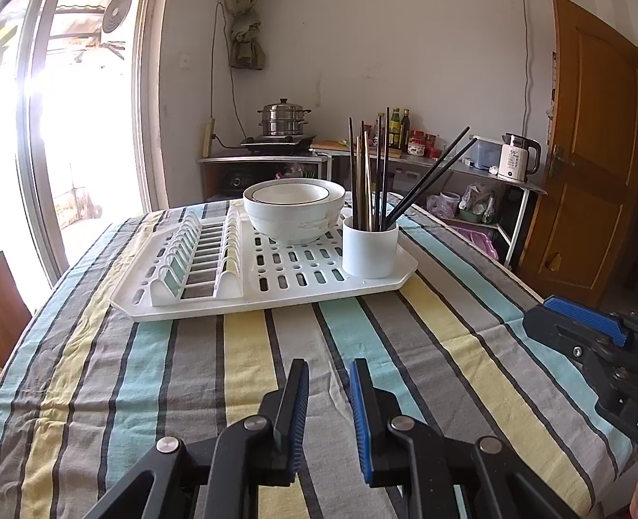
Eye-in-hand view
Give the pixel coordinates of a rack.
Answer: <382, 287>
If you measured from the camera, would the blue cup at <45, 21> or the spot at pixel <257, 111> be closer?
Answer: blue cup not found
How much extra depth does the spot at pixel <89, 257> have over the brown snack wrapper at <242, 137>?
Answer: no brown snack wrapper in view
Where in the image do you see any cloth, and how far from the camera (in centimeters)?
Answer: <251, 353>, 24.7 cm
